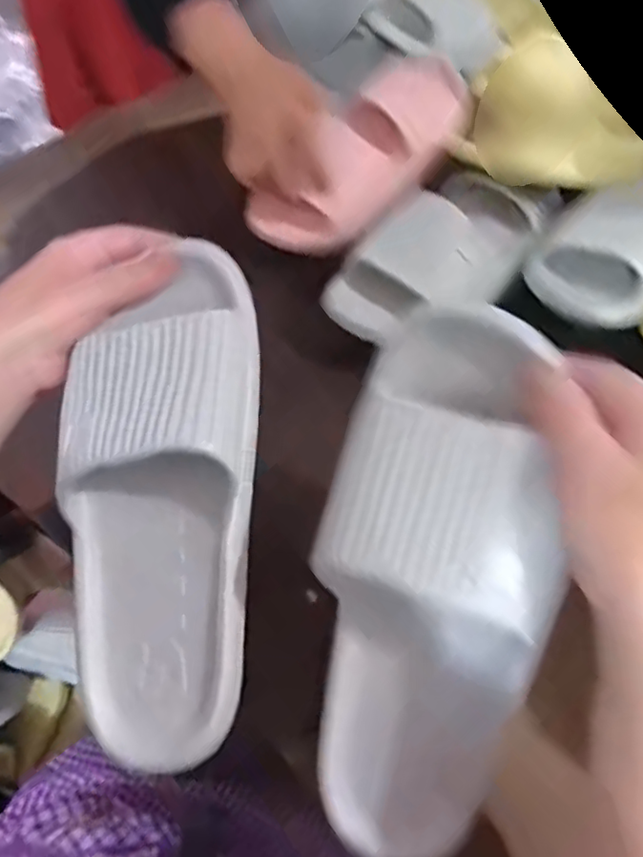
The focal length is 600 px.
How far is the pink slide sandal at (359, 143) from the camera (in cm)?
62.4
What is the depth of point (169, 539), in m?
0.29
